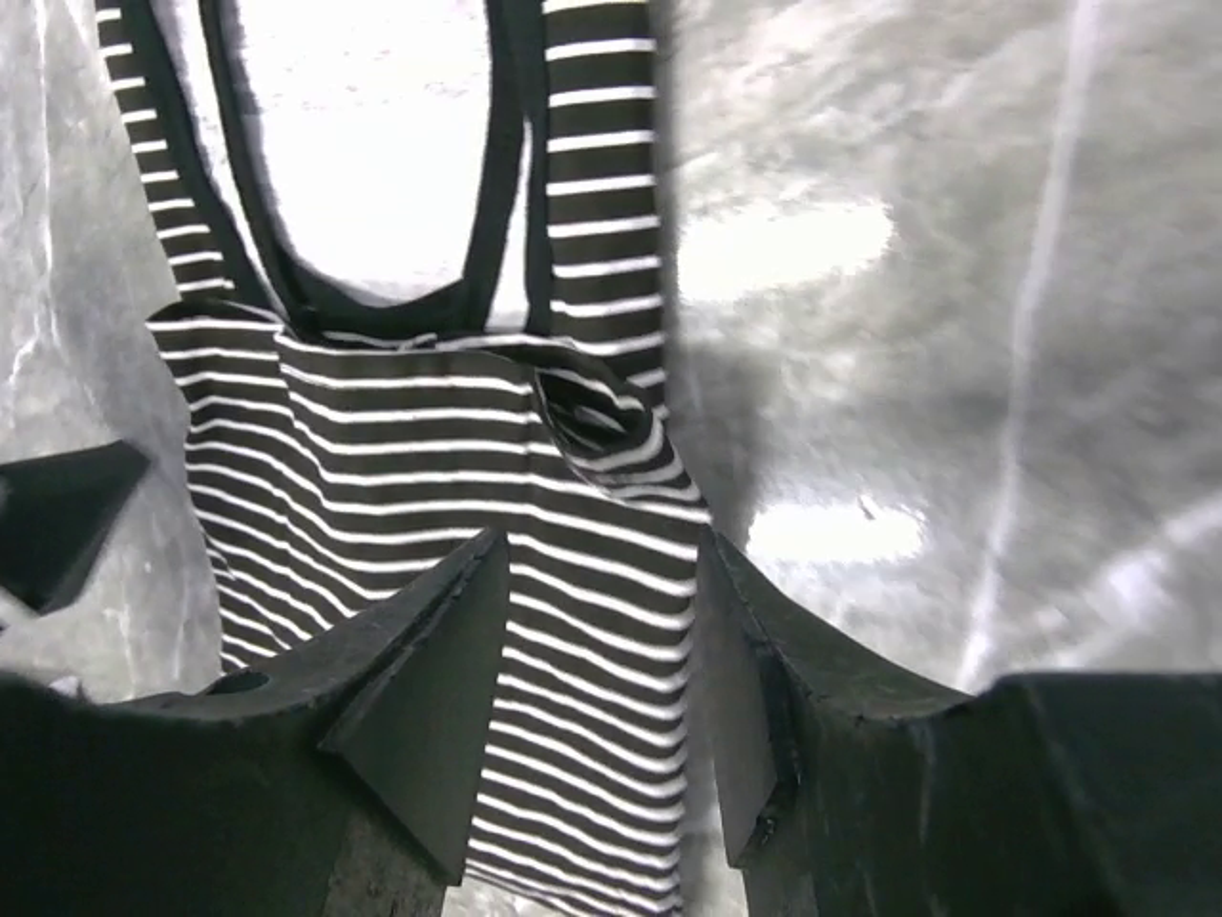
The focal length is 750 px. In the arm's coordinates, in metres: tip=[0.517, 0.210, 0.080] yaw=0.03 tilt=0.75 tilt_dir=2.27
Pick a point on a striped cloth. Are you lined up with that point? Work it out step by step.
Striped cloth: at (363, 438)
Spot straight below the gripper: (698, 480)
Error right in the picture ≈ -0.105 m
Error up in the picture ≈ -0.002 m
Picture right, in the arm's axes = (cos(yaw), sin(yaw)) = (cos(0.03), sin(0.03)) = (1.000, 0.030)
Picture up, in the arm's axes = (-sin(yaw), cos(yaw)) = (-0.030, 1.000)
Move = error right * picture right + error up * picture up = -0.105 * (1.000, 0.030) + (-0.002) * (-0.030, 1.000) = (-0.105, -0.005) m
Goal = tip + move = (0.517, 0.210) + (-0.105, -0.005) = (0.412, 0.205) m
Distance to move = sqrt((-0.105)^2 + (-0.005)^2) = 0.105 m
Lined up (within 0.02 m)? 0.105 >= 0.02, so no
